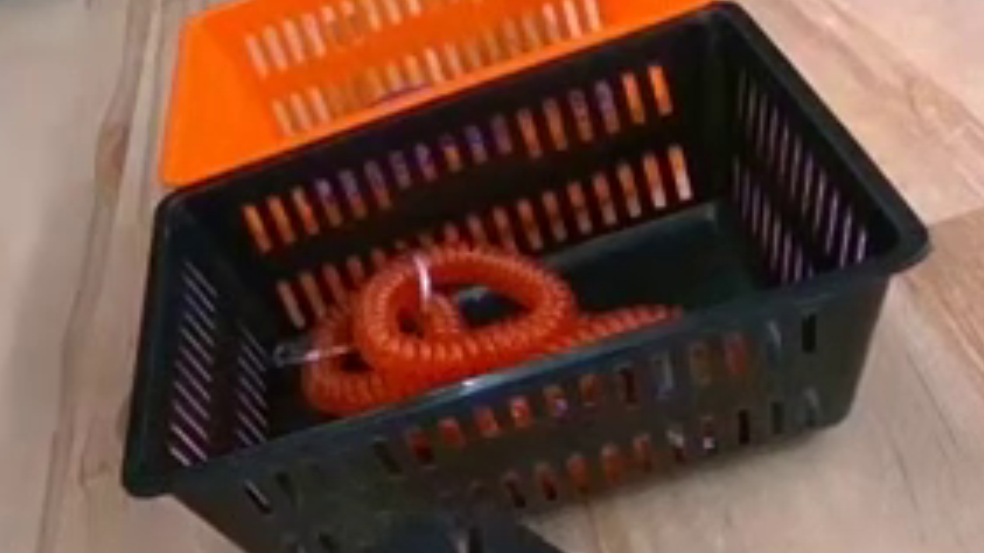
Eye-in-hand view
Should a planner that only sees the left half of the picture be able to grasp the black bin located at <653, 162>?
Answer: No.
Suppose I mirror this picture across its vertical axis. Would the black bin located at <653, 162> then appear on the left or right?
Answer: Left.
